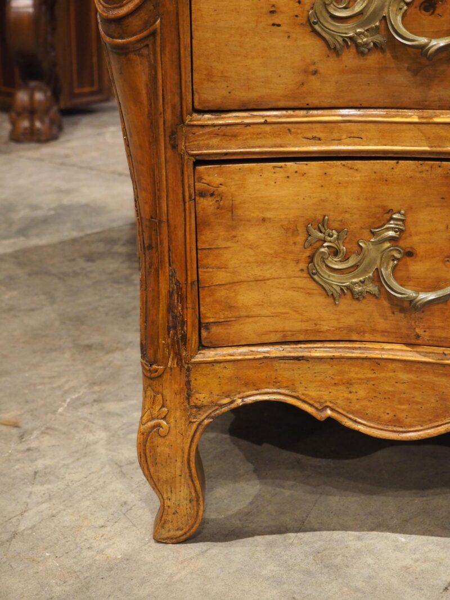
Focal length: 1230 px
- narrower than 0.1 metres, the carved foot at 171,467? Answer yes or no.
- Yes.
- How long is the carved foot at 171,467 physically, in meters? No need to be exact.
- About 0.2 metres.
- Estimate the distance from the camera to the carved foot at 171,467. Report lengths in meters. No need to be exact.
- About 1.4 metres.
